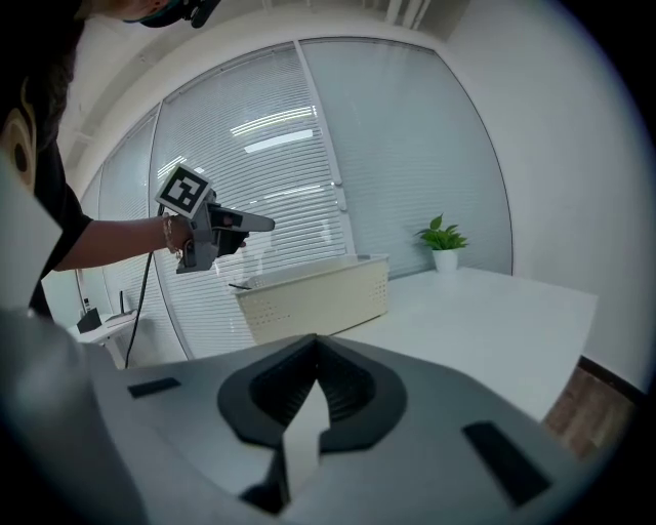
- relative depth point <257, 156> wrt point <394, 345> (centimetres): 33.4
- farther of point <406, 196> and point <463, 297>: point <406, 196>
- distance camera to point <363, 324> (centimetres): 33.3
